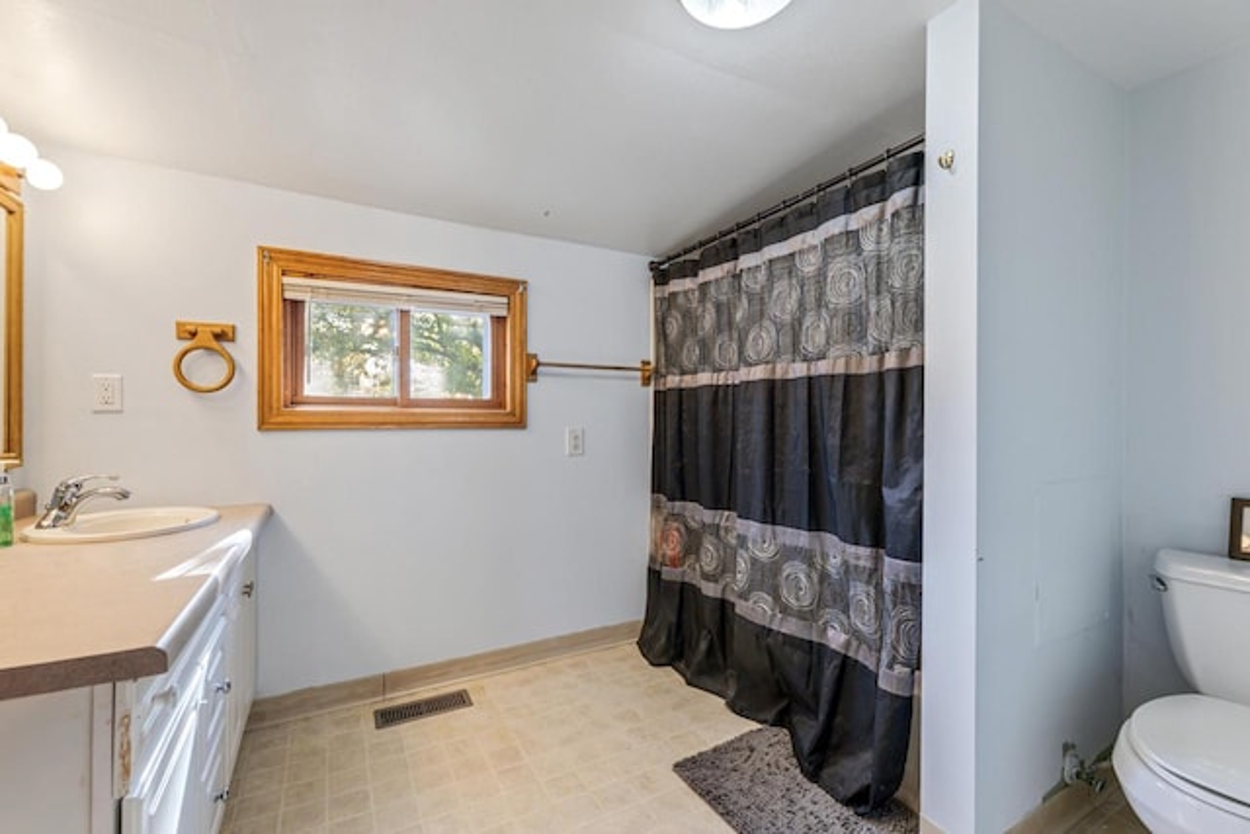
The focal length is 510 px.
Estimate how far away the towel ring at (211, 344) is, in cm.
181.1
